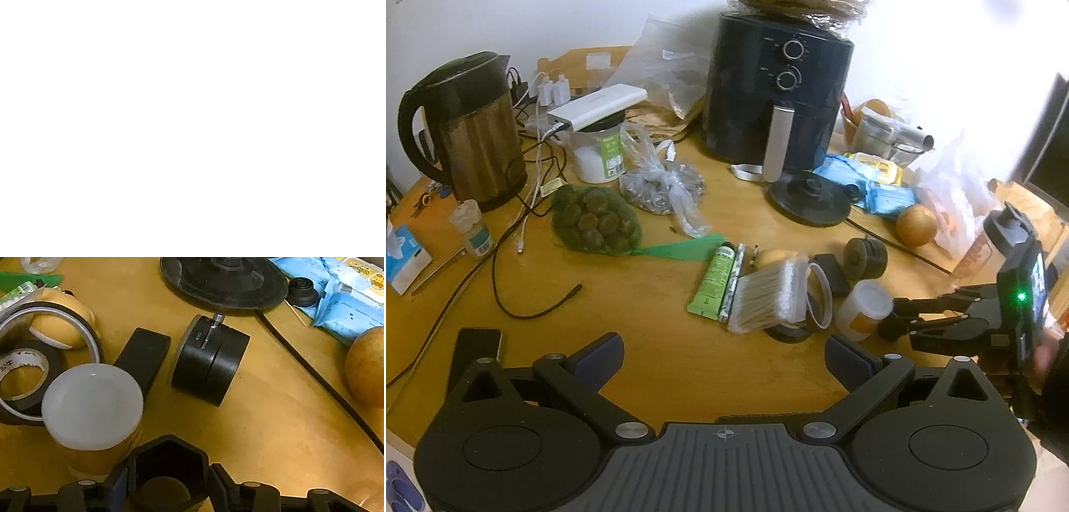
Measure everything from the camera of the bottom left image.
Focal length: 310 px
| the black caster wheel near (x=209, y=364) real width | 40 mm. |
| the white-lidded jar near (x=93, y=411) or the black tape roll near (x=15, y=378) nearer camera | The white-lidded jar. |
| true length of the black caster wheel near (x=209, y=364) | 56 mm. |
